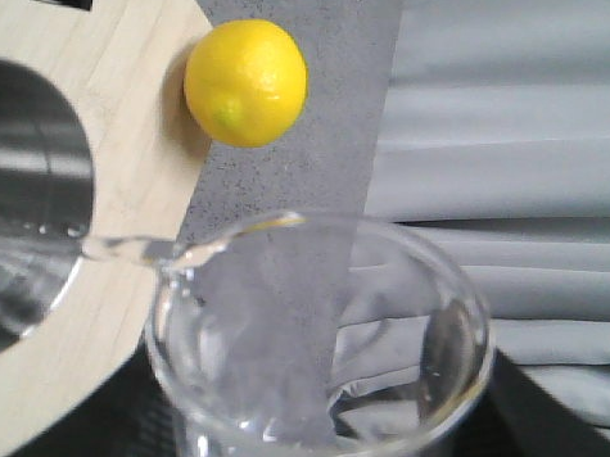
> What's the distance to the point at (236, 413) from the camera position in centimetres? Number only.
12.0
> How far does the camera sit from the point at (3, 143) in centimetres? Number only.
11.2
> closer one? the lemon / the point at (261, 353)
point at (261, 353)
